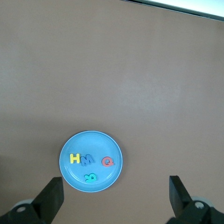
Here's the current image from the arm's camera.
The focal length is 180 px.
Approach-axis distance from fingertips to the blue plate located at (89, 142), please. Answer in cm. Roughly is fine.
41

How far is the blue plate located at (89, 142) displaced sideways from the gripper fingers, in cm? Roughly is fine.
11 left

